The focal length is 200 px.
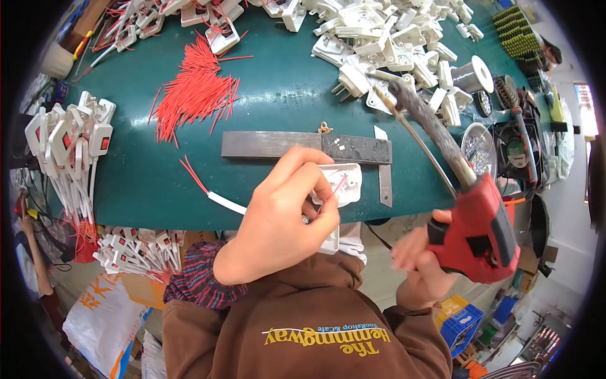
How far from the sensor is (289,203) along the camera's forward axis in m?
0.14

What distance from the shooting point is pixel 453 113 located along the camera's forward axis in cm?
20.2

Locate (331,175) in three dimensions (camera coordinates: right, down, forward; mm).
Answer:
(24, -11, 194)

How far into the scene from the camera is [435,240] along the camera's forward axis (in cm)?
14.5

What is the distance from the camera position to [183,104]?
18.6 centimetres

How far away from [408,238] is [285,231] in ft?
0.41

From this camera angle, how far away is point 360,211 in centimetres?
23.4

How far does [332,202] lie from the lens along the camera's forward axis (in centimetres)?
17.1

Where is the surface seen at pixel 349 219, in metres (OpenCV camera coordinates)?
(0.051, 0.040, 0.233)

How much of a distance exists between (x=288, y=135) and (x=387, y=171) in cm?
13.1

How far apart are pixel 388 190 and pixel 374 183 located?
0.87 inches

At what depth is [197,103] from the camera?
0.19 metres

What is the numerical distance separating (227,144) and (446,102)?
296 millimetres

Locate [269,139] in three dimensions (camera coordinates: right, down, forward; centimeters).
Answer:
(-3.9, -4.8, 19.3)

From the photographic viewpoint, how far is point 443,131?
0.315ft

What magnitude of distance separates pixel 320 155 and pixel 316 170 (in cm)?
3.0

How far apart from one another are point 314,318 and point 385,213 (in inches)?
6.93

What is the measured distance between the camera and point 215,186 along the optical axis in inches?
8.22
